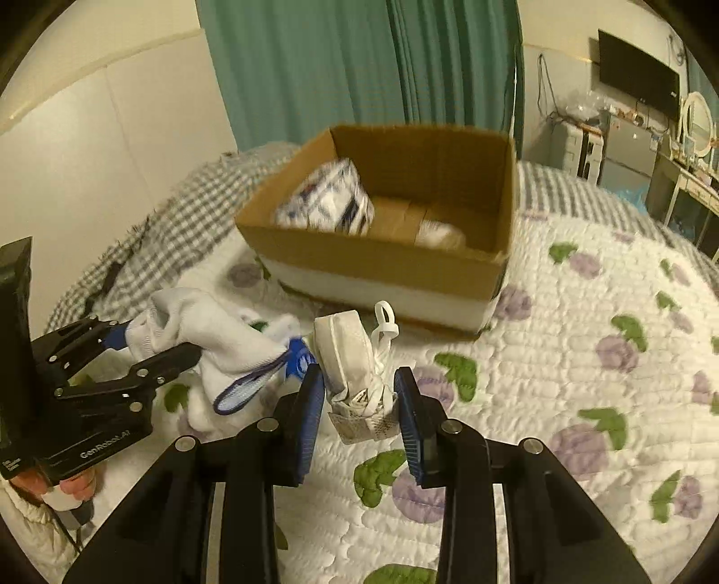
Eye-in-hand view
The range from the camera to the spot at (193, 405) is 0.189 m.
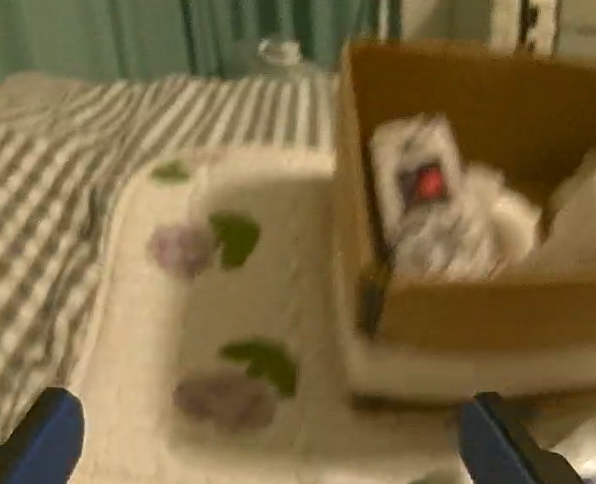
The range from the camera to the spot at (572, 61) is 0.298 m.
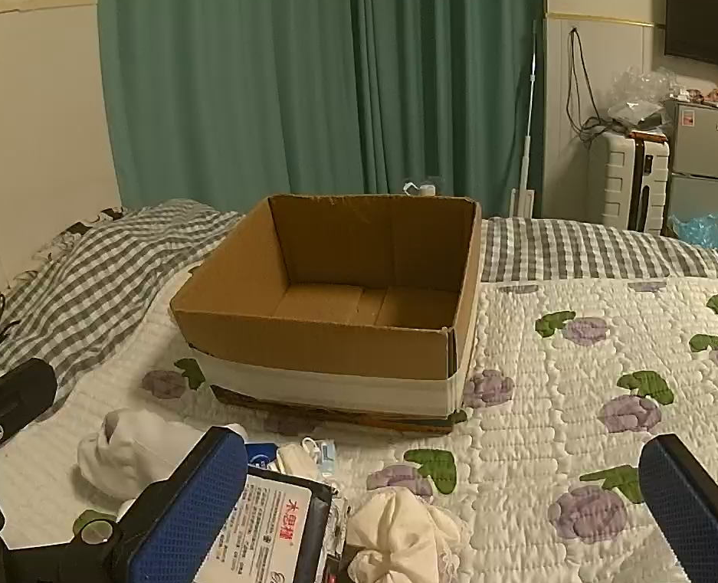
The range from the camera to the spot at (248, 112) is 1.411 m.
